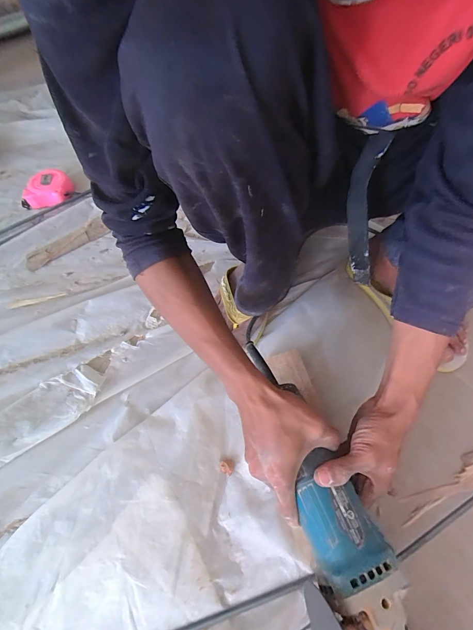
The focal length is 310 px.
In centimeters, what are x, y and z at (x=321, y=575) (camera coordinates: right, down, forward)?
(7.4, 22.6, 26.5)

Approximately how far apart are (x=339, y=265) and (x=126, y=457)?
447 mm

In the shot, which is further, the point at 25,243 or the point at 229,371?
the point at 25,243

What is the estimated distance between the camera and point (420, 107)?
0.790ft

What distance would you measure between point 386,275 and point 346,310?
7.9 centimetres

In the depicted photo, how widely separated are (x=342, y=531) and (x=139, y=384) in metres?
0.315

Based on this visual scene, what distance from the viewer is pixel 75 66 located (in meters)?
0.209

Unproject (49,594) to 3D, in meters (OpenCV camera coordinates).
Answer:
(-0.203, 0.304, 0.333)

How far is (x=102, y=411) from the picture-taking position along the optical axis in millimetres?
436

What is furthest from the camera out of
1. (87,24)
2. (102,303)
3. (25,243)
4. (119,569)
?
(25,243)

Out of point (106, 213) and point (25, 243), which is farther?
point (25, 243)

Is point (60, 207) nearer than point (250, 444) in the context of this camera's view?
No

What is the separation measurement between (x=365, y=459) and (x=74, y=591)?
0.345 m

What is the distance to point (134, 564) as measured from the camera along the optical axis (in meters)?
0.343

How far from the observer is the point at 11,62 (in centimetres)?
104.7

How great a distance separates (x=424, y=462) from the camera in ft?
1.307

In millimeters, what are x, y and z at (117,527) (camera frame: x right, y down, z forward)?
(-139, 248, 358)

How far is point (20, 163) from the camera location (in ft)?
2.503

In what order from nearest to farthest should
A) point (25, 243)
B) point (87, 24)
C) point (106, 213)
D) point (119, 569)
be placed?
point (87, 24) → point (106, 213) → point (119, 569) → point (25, 243)

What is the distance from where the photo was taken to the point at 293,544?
1.154 feet

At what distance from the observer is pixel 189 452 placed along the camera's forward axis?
0.398 m

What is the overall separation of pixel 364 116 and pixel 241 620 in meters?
0.508

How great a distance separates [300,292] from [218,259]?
0.165 meters
